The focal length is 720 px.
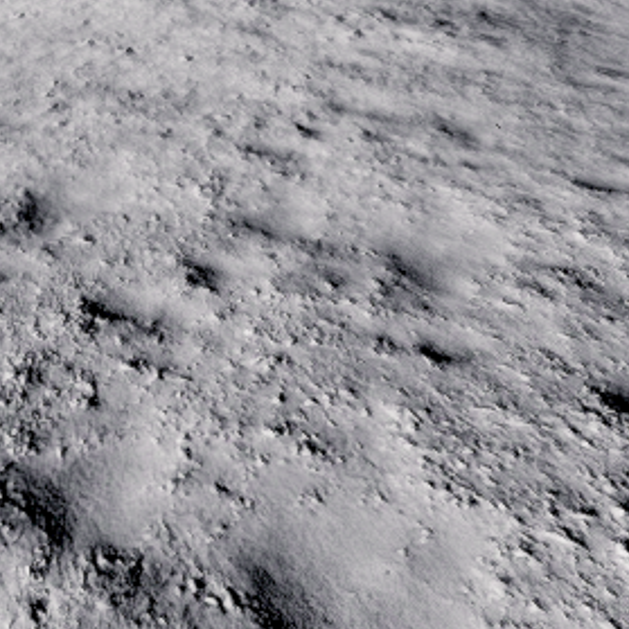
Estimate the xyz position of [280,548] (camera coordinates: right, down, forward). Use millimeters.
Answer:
(-211, 1266, 4074)

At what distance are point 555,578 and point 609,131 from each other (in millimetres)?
7967

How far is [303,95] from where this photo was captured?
37.5 ft

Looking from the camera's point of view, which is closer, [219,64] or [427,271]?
[427,271]

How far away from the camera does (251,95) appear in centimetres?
1141

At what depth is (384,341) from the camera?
5862mm

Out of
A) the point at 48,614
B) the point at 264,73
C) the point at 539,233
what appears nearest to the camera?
the point at 48,614

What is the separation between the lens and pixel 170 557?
397cm

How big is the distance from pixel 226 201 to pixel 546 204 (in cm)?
351

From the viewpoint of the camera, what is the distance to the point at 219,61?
12793 mm

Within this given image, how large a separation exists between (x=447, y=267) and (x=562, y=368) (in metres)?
1.68

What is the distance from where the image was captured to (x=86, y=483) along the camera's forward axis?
4.38 metres

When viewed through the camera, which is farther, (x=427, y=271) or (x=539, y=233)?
(x=539, y=233)

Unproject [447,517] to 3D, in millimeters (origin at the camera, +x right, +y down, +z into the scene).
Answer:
(719, 1128, 4344)

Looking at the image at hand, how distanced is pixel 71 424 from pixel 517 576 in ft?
9.40

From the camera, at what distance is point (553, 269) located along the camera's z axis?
7041 mm

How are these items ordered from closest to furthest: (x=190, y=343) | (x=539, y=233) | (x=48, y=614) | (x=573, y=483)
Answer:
1. (x=48, y=614)
2. (x=573, y=483)
3. (x=190, y=343)
4. (x=539, y=233)

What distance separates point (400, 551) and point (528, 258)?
392 centimetres

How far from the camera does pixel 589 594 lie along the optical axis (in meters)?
3.98

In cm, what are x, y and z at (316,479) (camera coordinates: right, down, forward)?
(-2, 98, 454)

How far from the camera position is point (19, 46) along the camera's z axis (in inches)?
534

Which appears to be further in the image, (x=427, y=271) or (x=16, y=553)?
(x=427, y=271)

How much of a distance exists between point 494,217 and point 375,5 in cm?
1029
